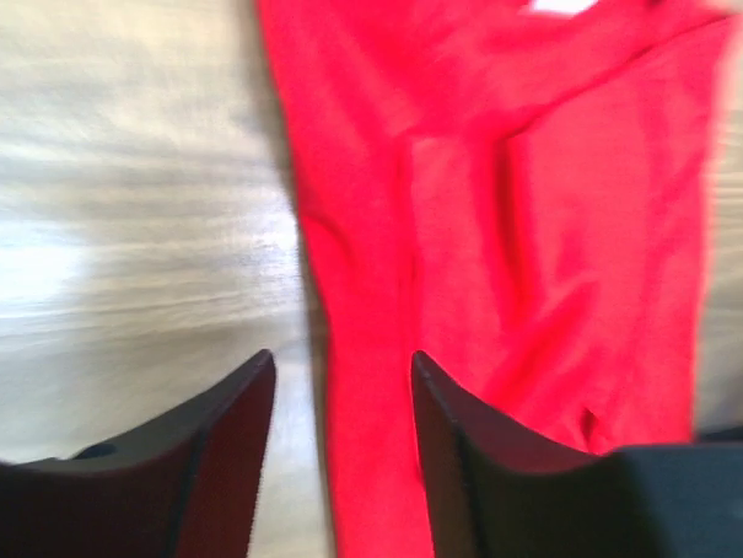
<question>How much space is there between your fingertips and the red cloth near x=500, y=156? A rough figure will do.</question>
<answer>134 mm.</answer>
